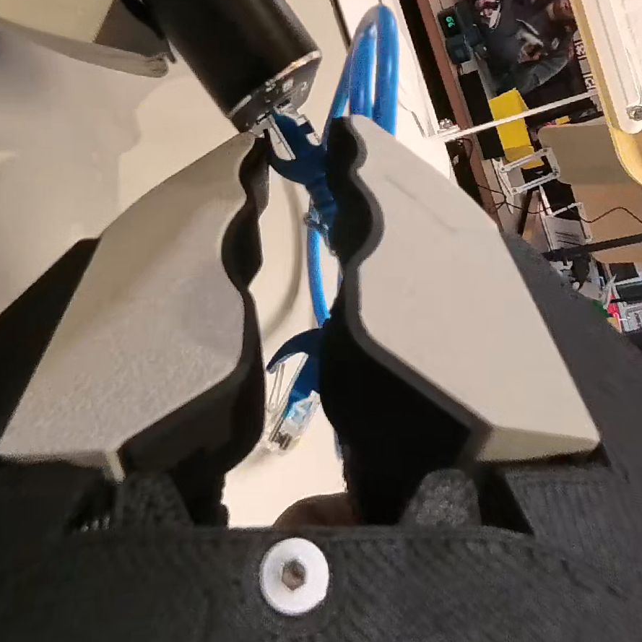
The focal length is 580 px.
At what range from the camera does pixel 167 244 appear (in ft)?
0.301

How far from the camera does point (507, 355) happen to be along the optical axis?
0.256ft

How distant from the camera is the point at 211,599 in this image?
0.056m

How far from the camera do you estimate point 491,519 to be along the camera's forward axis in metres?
0.071

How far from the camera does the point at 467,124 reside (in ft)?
4.998

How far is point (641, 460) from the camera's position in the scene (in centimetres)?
6.9

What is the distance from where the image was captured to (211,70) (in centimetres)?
9.5

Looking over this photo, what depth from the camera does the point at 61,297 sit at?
84mm
